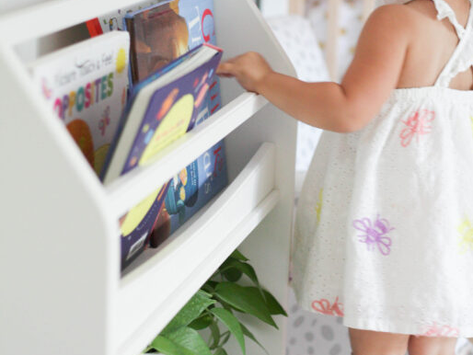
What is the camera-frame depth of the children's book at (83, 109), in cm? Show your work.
Opposite edges: (96, 36), (96, 175)
True span parallel to the image plane ≈ 13.7 cm
Span in pixels = 175 - 36 = 139 px
Focal length ≈ 950 px
Depth = focal length · true span / span in pixels = 950 · 13.7 / 139 = 93.6 cm
